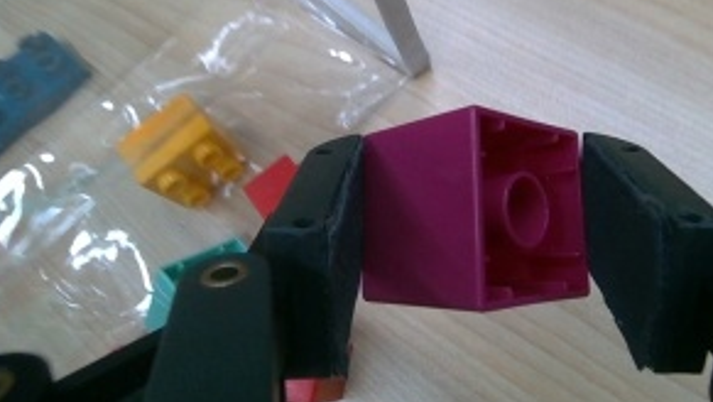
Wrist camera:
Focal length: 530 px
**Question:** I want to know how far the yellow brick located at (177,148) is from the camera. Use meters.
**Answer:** 0.186m

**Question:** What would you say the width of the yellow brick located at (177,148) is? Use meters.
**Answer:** 0.031m

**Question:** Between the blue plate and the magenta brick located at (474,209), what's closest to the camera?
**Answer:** the magenta brick

